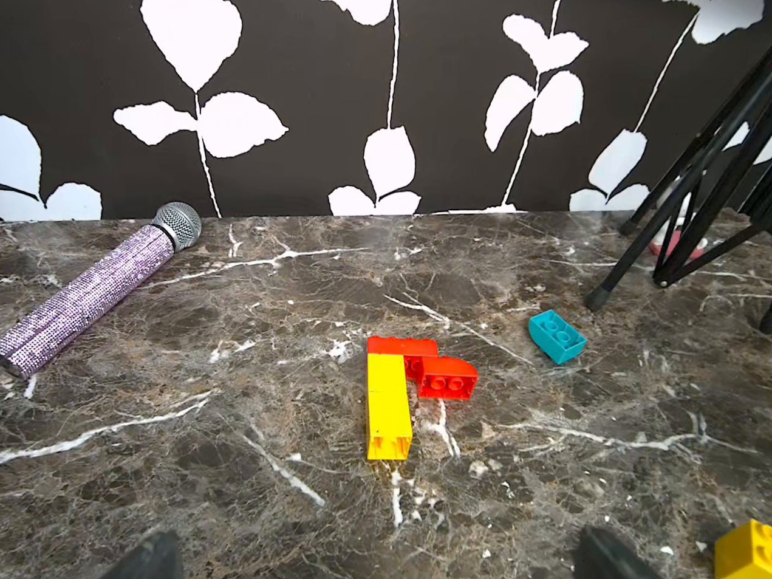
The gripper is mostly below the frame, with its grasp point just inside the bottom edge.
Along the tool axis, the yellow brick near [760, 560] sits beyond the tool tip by 10.1 cm.
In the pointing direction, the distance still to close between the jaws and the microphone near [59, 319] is 25.2 cm.
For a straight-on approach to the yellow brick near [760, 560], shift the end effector 24.3 cm to the right and 15.5 cm down.
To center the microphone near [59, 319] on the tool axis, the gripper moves 26.9 cm to the left and 7.5 cm down.
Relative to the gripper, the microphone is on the left.
